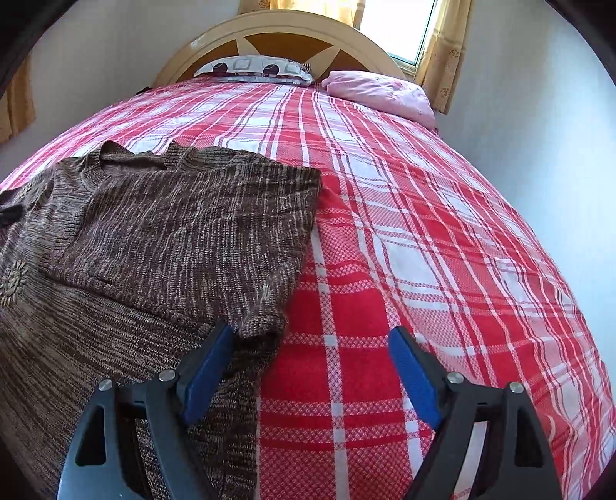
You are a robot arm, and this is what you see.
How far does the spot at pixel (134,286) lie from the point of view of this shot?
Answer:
Looks like 11.0 cm.
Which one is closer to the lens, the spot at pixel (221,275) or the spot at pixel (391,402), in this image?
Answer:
The spot at pixel (391,402), it seems.
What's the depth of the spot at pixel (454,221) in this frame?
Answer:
It's roughly 26.7 cm from the lens.
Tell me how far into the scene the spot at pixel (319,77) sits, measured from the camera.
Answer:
I'd say 117.0 cm.
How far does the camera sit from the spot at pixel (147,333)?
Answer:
The depth is 9.5 cm.
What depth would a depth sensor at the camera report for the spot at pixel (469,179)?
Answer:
It's 45.4 cm away.
